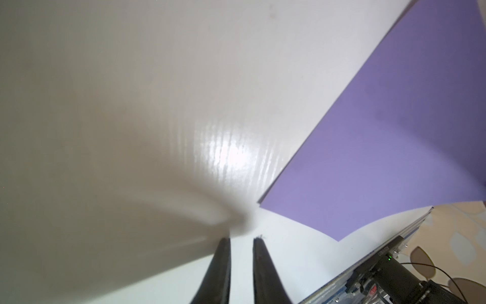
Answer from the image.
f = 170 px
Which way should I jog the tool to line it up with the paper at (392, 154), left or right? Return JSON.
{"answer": "right"}
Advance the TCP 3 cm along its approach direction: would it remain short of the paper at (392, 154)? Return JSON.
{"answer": true}
